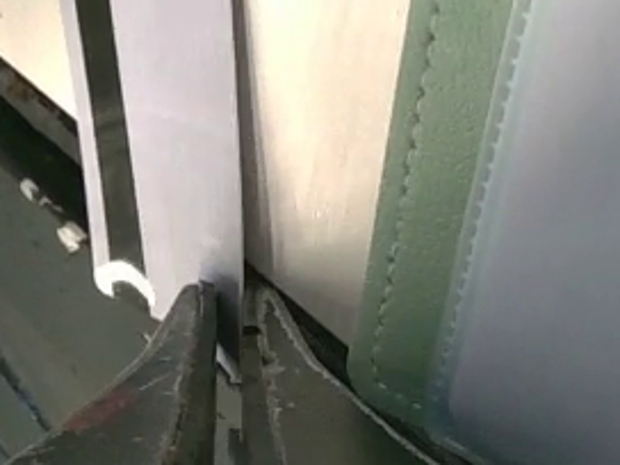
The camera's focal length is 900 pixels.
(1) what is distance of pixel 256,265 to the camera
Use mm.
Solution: Approximately 143mm.
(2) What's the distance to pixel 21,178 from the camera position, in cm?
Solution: Maybe 19.6cm.
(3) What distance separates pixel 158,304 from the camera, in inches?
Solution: Maybe 6.6in.
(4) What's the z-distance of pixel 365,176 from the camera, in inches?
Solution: Pixel 365,176 sits about 4.7in away.
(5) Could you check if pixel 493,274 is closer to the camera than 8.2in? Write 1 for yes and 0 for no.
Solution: 1
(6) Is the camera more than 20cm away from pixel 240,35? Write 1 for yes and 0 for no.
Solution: 0
